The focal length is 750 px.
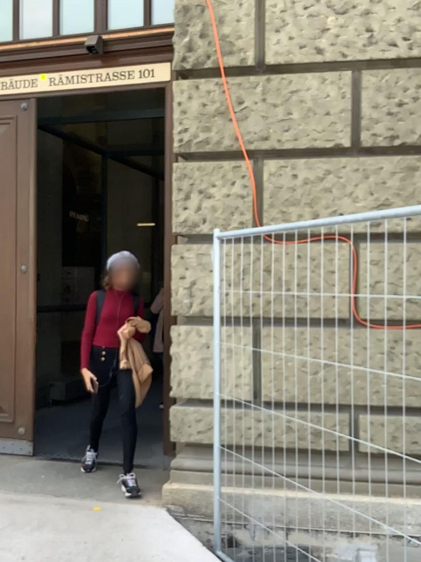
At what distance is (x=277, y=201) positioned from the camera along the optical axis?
14.9 ft

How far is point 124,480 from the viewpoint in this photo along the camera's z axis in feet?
16.2

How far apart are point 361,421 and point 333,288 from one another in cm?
80

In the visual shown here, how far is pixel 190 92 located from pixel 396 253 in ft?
5.21

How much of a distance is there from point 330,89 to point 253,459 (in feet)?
7.44

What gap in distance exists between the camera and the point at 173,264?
4654 millimetres

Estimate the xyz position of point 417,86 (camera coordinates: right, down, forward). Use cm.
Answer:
(121, -114, 441)

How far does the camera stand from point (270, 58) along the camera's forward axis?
4.55 meters

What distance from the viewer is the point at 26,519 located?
4327 millimetres

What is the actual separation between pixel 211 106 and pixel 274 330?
1.42 meters

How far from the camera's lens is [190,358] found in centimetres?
462

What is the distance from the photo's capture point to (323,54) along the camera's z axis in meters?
4.50

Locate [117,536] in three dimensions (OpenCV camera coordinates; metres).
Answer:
(-0.51, 1.40, 4.06)

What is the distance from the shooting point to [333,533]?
4390 millimetres

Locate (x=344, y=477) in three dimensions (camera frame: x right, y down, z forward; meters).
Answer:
(0.79, 1.16, 4.43)

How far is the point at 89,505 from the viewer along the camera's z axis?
14.9ft

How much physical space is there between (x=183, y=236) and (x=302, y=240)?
2.40 ft
